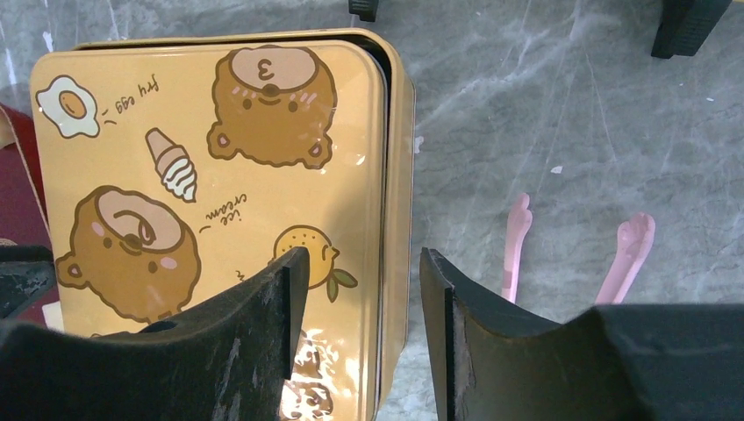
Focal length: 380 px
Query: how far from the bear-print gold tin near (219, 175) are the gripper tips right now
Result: about 0.080 metres
